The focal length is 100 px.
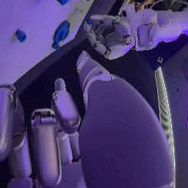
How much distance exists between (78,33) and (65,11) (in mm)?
281

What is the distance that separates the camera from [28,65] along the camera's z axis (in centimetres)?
23.6

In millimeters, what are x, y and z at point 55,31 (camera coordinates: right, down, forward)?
(-104, -140, 257)

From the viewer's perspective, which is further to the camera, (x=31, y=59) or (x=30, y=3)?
(x=31, y=59)

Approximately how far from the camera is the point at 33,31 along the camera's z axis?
0.552ft

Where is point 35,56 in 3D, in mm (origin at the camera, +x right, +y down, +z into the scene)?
(-156, -83, 248)

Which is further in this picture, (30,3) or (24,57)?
(24,57)

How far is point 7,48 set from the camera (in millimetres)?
127

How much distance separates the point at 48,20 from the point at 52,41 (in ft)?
0.331

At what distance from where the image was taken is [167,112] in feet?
6.234

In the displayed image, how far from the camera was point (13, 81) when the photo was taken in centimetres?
21.1

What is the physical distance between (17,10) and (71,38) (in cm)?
33.8

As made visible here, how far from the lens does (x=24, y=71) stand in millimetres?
239

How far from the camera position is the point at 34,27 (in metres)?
0.160

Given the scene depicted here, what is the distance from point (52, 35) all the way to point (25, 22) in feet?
0.439

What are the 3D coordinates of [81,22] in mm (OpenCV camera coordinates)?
(-50, -237, 392)

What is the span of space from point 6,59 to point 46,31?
0.359 feet

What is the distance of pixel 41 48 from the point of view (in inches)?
9.94

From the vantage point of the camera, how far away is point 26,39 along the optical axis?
0.535ft

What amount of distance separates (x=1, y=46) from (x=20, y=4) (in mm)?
58
